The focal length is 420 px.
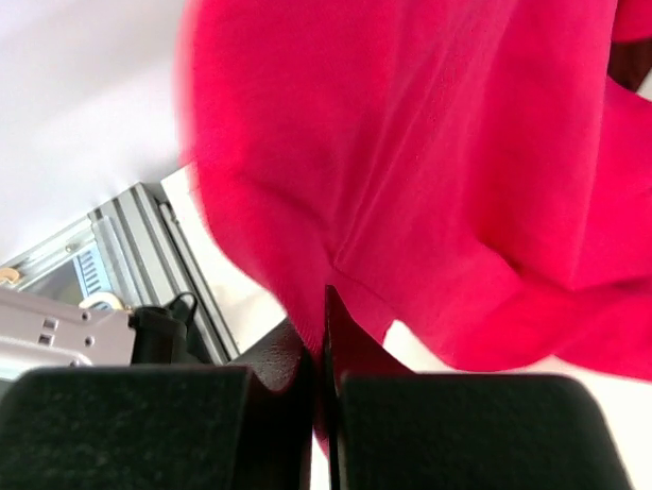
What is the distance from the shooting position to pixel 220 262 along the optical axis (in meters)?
0.52

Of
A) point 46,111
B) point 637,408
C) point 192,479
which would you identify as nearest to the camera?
point 192,479

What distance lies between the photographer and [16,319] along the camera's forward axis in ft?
0.84

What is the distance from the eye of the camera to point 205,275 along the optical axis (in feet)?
1.71

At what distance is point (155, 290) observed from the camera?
51.9 centimetres

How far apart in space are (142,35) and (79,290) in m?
0.33

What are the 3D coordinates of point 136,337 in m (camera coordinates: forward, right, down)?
(0.326, -0.150, 0.073)

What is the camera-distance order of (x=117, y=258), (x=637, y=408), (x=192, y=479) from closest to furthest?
(x=192, y=479) → (x=637, y=408) → (x=117, y=258)

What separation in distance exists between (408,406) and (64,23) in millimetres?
528

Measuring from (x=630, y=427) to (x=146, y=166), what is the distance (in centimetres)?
63.9

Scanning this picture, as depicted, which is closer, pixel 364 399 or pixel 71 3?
pixel 364 399

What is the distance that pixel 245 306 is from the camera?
1.602 feet

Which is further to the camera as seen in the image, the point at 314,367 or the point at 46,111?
the point at 46,111

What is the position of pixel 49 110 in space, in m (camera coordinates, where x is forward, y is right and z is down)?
(0.470, -0.317, -0.154)

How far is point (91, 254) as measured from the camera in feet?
1.86

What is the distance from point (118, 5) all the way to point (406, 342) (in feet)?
1.52

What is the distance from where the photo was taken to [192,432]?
0.03 m

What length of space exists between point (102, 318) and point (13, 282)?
0.37m

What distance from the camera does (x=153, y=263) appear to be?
0.54m

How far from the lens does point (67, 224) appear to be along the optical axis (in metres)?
0.60

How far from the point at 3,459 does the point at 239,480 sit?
0.71 inches

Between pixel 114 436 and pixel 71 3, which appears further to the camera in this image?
pixel 71 3

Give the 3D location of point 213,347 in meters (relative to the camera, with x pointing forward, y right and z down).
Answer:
(0.472, -0.128, 0.116)
